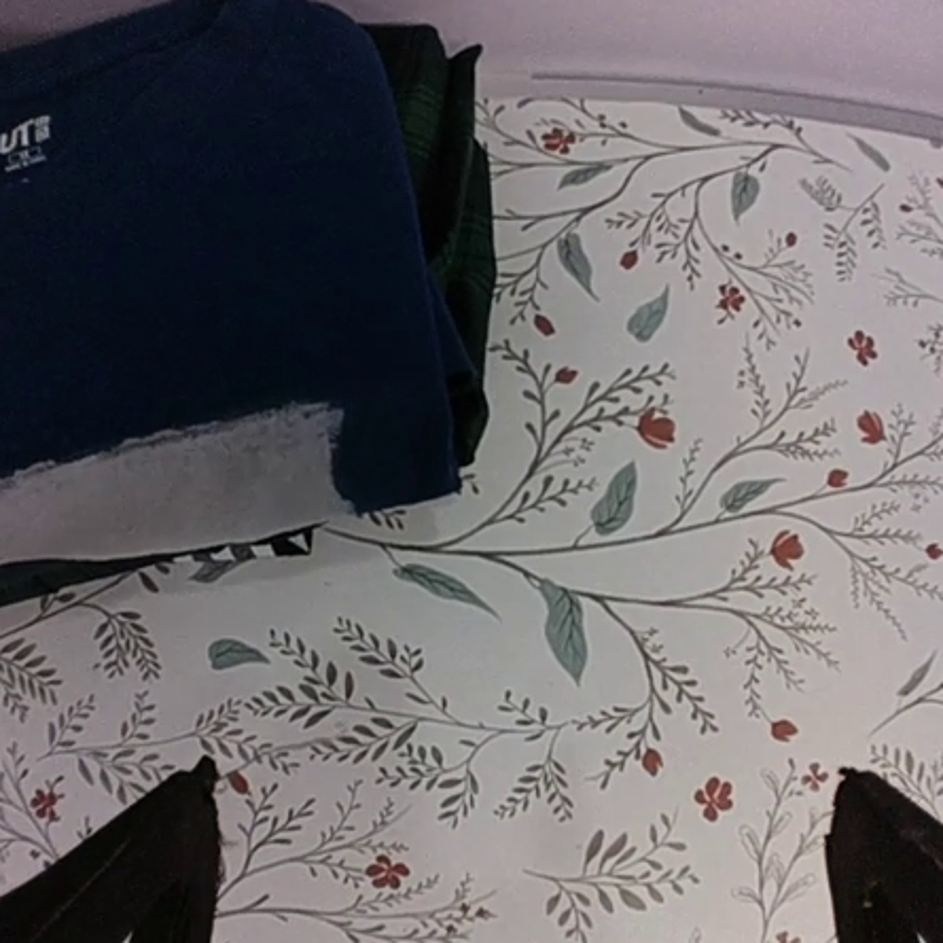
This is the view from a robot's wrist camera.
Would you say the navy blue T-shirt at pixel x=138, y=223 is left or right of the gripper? left
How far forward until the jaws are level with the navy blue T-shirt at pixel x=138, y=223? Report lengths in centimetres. around 13.3 centimetres
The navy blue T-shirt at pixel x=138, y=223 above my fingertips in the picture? yes
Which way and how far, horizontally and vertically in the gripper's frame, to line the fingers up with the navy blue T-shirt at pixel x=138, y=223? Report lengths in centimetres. 11.3 centimetres left, then 6.9 centimetres up
